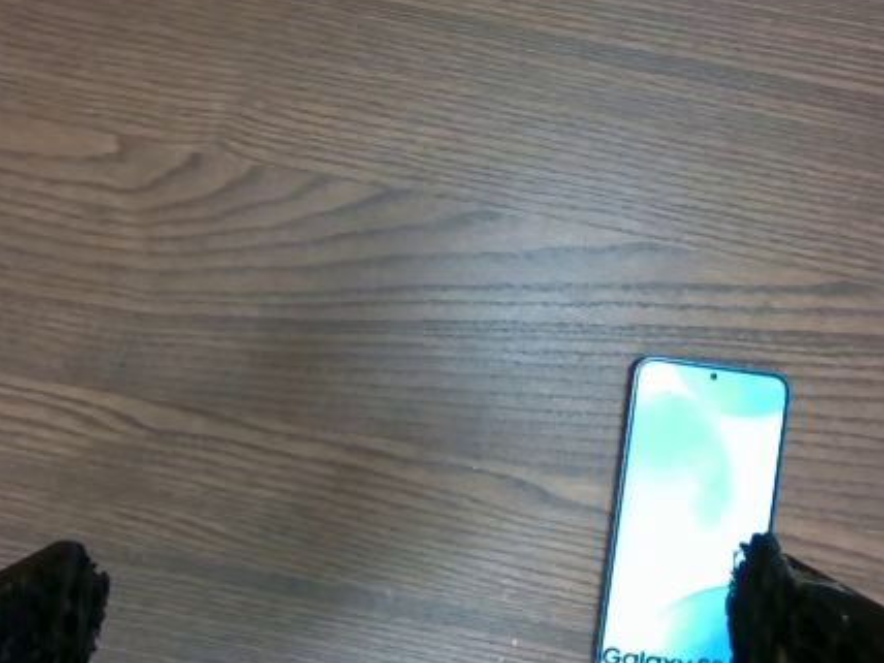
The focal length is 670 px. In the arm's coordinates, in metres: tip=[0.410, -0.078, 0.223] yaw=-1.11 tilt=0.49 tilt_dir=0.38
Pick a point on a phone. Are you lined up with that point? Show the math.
Phone: at (705, 422)
Where the gripper would land: (402, 427)
Offset right in the image: about 0.144 m
Offset up in the image: about 0.003 m
Image right, in the arm's axes = (cos(yaw), sin(yaw)) = (cos(-1.11), sin(-1.11)) = (0.445, -0.896)
Image up, in the arm's axes = (-sin(yaw), cos(yaw)) = (0.896, 0.445)
Move = offset right * image right + offset up * image up = 0.144 * (0.445, -0.896) + 0.003 * (0.896, 0.445) = (0.067, -0.128) m
Target = tip + move = (0.410, -0.078) + (0.067, -0.128) = (0.477, -0.206) m
Length of the move = sqrt(0.067^2 + (-0.128)^2) = 0.144 m
Lined up (within 0.02 m)? 0.144 >= 0.02, so no
